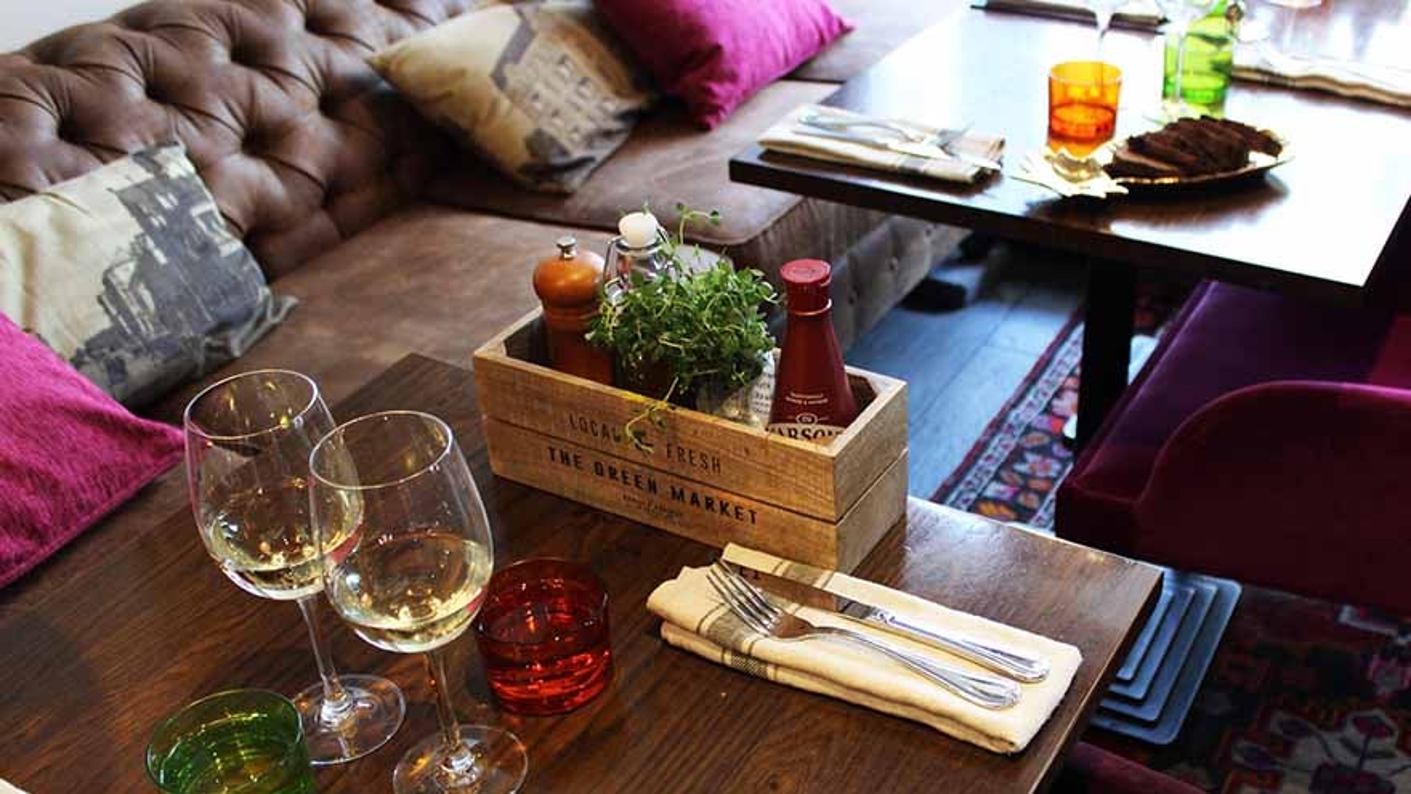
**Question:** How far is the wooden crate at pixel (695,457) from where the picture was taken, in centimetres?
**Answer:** 139.8

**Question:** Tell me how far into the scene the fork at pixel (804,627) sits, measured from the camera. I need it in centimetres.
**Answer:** 133.2

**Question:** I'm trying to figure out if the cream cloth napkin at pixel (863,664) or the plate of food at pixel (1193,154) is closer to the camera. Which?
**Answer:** cream cloth napkin

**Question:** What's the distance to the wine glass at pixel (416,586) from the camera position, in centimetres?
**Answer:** 121.6

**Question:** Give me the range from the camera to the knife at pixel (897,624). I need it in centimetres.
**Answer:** 132.6

